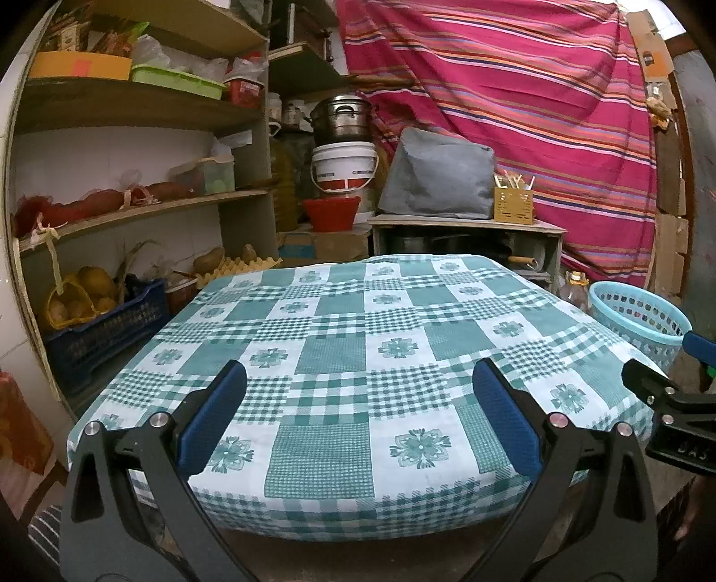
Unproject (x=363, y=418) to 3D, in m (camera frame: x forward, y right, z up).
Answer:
(0.222, 0.004, -0.117)

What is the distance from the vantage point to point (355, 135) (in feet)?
3.54

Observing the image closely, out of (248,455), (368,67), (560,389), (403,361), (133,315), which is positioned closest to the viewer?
(248,455)

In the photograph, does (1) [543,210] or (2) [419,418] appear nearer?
(2) [419,418]

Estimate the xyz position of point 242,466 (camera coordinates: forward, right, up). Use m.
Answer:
(0.168, -0.090, -0.142)

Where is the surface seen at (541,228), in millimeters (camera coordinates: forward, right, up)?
(817, 657, 202)

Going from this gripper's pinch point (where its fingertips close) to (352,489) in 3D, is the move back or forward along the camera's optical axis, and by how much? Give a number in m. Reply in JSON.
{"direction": "forward", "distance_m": 0.024}

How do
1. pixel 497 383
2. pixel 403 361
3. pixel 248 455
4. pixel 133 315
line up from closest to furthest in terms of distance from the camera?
pixel 497 383, pixel 248 455, pixel 403 361, pixel 133 315

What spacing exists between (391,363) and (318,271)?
366 millimetres

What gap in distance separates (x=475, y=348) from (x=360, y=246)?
25.83 inches

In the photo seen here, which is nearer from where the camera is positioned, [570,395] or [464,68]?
[570,395]

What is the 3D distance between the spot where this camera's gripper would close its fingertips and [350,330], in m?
0.25

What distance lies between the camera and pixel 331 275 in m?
0.60

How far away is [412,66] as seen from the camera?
1.04 meters

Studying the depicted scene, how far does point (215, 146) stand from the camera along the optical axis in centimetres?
83.8

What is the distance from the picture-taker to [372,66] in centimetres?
111.6

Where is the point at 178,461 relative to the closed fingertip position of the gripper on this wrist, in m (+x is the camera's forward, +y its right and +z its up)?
(-0.079, -0.048, -0.013)

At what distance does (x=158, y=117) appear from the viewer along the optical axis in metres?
0.54

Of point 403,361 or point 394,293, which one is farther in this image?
point 394,293

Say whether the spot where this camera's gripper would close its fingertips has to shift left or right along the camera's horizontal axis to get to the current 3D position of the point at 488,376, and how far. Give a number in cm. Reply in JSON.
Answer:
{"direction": "right", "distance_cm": 5.1}

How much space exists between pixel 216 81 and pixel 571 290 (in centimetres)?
164.9

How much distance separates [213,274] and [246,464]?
822 mm

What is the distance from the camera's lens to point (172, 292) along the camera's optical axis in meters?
0.58

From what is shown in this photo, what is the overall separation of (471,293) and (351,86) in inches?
51.66

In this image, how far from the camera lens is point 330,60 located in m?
1.09

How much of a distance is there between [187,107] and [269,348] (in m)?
0.72

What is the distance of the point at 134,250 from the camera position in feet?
1.95
